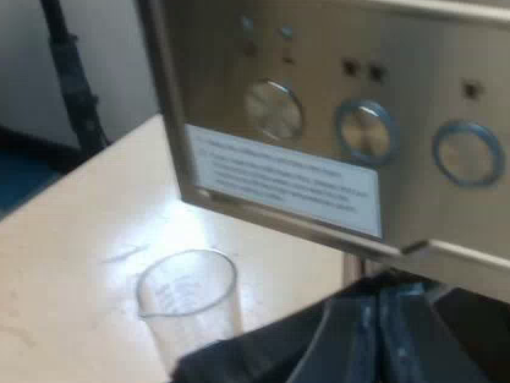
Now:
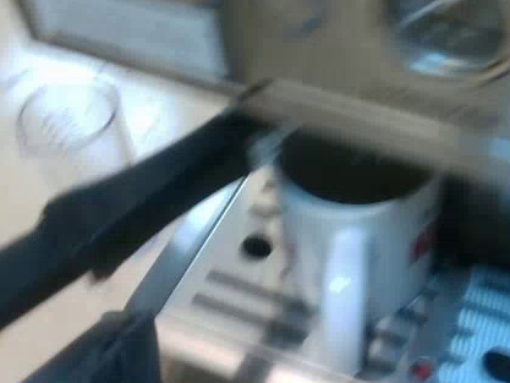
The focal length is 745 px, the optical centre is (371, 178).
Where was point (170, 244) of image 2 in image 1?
out of view
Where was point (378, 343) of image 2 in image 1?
out of view
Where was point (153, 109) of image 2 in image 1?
[259, 286]
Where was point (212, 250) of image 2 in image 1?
out of view
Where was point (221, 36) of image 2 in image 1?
[383, 195]
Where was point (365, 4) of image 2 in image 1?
out of view
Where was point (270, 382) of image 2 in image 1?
out of view
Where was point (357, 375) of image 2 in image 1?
out of view
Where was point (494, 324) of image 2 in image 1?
out of view
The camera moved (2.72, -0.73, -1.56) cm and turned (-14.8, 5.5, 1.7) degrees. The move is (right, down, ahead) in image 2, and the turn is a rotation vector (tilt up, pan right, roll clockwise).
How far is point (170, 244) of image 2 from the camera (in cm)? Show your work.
In image 1: out of view, so can't triangulate
Depth by eye ≈ 42.3 cm
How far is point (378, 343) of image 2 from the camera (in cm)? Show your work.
In image 1: out of view, so can't triangulate
Depth by eye ≈ 37.8 cm
